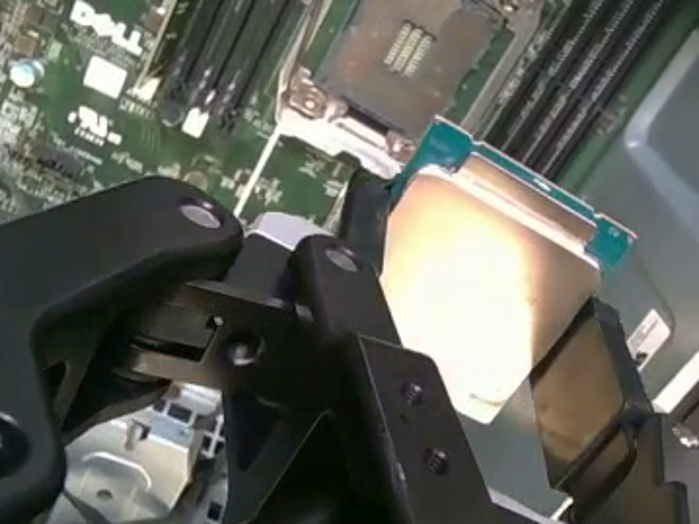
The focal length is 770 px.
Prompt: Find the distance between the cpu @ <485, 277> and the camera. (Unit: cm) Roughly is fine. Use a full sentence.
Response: Judging by eye, the cpu @ <485, 277> is 15 cm from the camera.

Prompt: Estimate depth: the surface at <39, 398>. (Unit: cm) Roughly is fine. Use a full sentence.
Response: In this image, the depth of the surface at <39, 398> is roughly 7 cm.

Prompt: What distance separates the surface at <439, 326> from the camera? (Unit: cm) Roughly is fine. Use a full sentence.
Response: The scene depth at the surface at <439, 326> is 15 cm.

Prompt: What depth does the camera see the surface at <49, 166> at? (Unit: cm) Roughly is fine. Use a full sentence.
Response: From the lens, the surface at <49, 166> is about 33 cm away.

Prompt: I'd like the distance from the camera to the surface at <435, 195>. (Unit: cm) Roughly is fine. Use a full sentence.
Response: The surface at <435, 195> has a depth from the camera of 15 cm.

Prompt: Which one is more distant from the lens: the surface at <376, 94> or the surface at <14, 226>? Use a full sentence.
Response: Between the surface at <14, 226> and the surface at <376, 94>, the one that lies farther from the camera is the surface at <376, 94>.

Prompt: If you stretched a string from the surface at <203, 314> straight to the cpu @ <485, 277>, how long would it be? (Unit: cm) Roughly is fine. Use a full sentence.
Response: In the real scene, the surface at <203, 314> and the cpu @ <485, 277> are separated by 6 cm, point to point.

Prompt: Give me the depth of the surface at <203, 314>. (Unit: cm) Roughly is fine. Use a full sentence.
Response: Measured from the camera, the surface at <203, 314> is 10 cm away.

